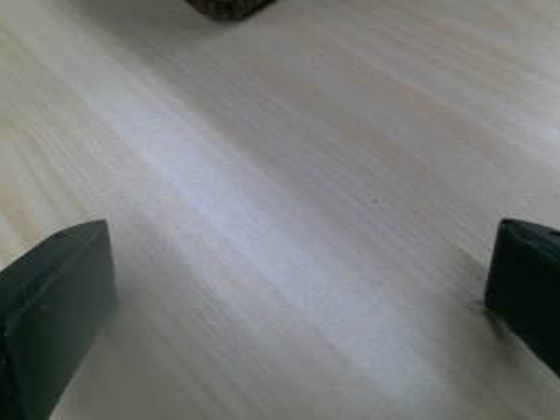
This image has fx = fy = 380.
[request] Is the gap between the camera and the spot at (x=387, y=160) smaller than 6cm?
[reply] No
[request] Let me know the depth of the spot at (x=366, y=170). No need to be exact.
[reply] Around 14cm
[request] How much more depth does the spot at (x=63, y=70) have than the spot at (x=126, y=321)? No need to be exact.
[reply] Around 5cm
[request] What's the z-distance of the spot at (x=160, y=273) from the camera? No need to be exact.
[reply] Around 12cm
